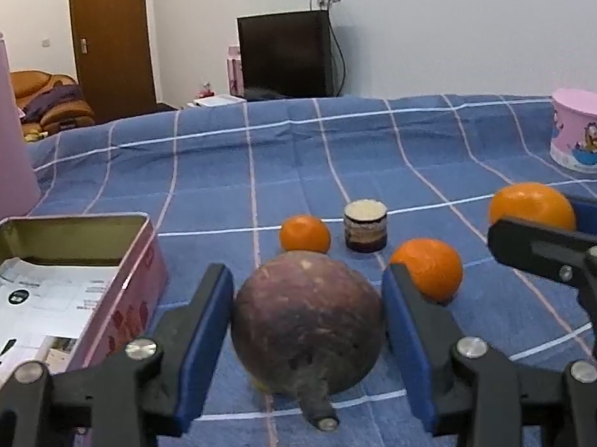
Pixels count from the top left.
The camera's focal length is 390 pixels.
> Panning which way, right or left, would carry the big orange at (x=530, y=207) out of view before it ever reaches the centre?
Left.
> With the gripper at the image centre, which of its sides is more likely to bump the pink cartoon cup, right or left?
Right.
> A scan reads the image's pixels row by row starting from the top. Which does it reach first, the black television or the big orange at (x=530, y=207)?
The black television.
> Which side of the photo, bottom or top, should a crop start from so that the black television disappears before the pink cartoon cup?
Top.
